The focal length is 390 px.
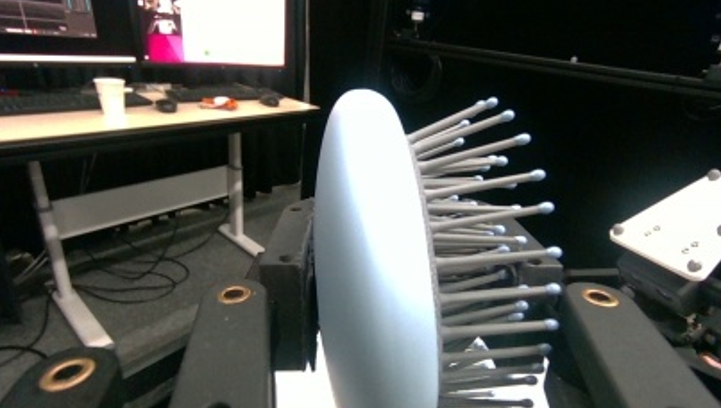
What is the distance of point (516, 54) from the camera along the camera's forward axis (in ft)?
3.900

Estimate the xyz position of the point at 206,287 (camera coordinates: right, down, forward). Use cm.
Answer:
(-64.3, 34.7, 161.1)

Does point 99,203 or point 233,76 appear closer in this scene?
point 99,203

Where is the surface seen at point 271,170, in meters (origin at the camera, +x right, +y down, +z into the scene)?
(-0.551, -0.204, 2.385)

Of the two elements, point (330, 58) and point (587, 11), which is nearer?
point (587, 11)

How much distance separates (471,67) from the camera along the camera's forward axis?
1.316m

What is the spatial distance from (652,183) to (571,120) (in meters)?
0.274

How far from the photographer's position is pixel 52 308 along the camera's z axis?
1.408m

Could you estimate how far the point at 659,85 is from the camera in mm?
980

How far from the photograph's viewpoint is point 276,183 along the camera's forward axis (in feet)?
8.274

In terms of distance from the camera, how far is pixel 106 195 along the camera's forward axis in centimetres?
144.8

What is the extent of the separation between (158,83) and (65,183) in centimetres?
51.4

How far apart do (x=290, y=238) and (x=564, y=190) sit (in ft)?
4.269

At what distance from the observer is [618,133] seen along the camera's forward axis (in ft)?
3.565

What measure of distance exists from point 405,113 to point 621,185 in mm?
778

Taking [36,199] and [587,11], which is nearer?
[587,11]

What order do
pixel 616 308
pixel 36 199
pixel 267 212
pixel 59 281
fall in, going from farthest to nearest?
pixel 267 212 > pixel 59 281 > pixel 36 199 > pixel 616 308

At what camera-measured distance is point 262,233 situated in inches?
80.37

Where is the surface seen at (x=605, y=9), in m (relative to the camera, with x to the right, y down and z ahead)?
(0.659, -0.523, 1.044)

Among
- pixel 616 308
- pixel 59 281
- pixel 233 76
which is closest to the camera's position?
pixel 616 308

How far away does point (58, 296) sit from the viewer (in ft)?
4.655

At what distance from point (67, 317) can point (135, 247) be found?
49.4 centimetres

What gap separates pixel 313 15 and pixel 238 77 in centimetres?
42.9
